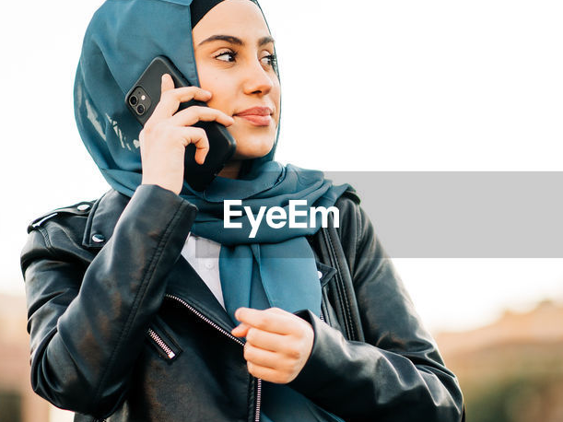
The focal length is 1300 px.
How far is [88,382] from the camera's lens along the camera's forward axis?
2219 mm

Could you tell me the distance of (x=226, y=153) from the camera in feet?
8.19

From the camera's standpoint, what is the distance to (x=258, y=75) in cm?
260

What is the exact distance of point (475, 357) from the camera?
6421 centimetres

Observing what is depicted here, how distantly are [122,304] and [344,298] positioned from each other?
54 cm

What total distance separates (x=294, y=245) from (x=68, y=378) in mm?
544

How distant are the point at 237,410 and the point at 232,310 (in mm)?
207

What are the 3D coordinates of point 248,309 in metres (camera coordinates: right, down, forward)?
(-0.05, 0.16, 2.17)

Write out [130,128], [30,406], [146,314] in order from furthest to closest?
[30,406]
[130,128]
[146,314]

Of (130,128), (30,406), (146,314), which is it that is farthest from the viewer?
(30,406)

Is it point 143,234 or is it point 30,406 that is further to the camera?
point 30,406

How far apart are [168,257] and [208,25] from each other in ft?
1.84

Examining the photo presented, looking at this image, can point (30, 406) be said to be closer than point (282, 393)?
No

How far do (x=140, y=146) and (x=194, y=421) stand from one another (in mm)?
551

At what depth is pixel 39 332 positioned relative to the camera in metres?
2.40

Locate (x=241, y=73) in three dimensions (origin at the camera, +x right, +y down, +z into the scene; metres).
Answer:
(-0.08, -0.27, 2.60)

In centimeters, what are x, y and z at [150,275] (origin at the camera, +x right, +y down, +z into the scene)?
(-22, 11, 226)

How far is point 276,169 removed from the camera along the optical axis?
266 cm

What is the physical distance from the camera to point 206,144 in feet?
8.02

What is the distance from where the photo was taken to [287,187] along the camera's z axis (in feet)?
8.60

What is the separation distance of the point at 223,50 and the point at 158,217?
47 centimetres

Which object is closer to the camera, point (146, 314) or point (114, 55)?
point (146, 314)

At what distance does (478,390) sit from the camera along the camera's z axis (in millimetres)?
55432
